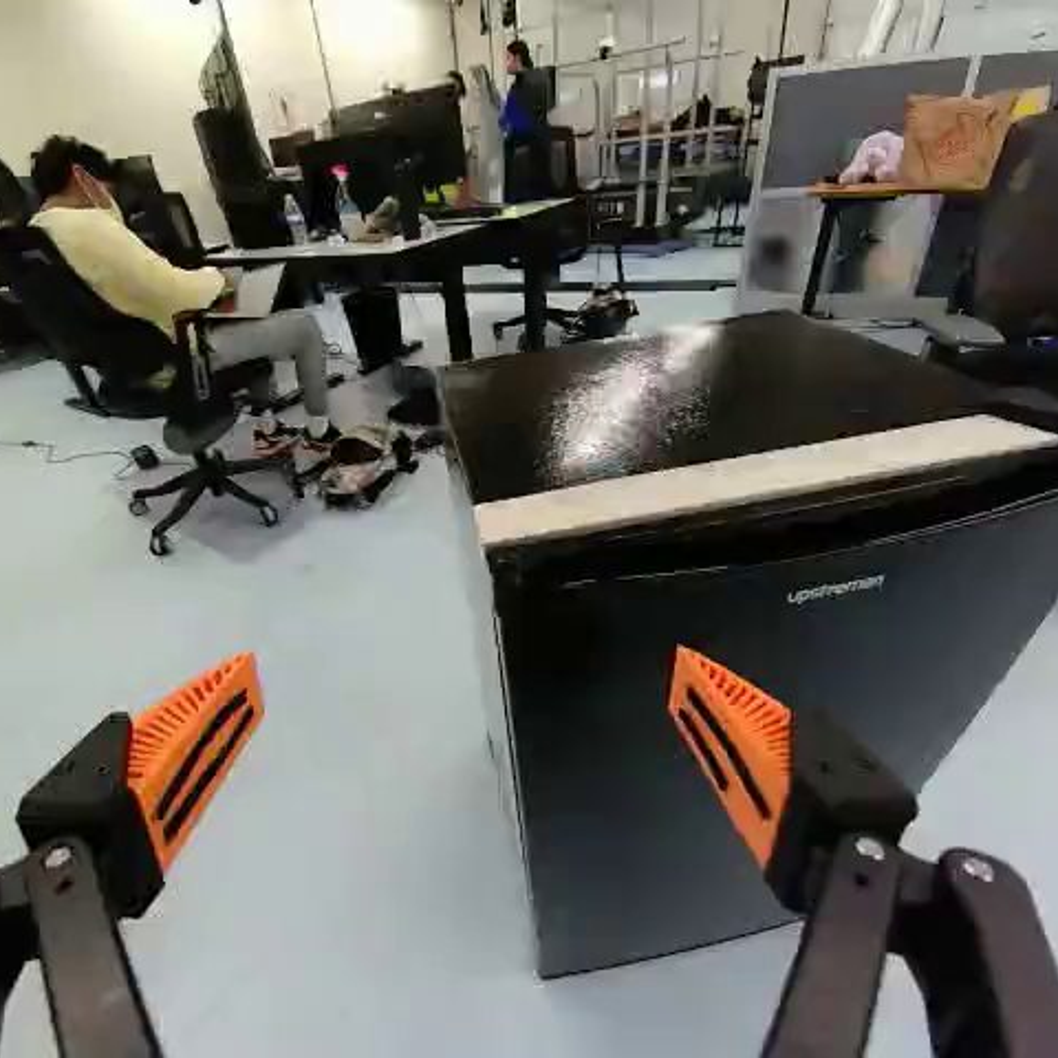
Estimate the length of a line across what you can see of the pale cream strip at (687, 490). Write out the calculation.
True span ≈ 41.7 cm
Edges: (477, 528), (1034, 428)
Apparent span = √((1034 − 477)² + (528 − 428)²) = 566 px
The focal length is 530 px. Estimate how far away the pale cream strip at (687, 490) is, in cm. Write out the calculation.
Distance = focal length × true span ÷ apparent span = 530 × 41.7 ÷ 566 = 39.0 cm
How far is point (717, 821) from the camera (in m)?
0.545
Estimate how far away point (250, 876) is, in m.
0.950
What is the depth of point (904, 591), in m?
0.375
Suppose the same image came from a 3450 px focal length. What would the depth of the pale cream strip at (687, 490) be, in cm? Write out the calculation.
Distance = focal length × true span ÷ apparent span = 3450 × 41.7 ÷ 566 = 254.2 cm
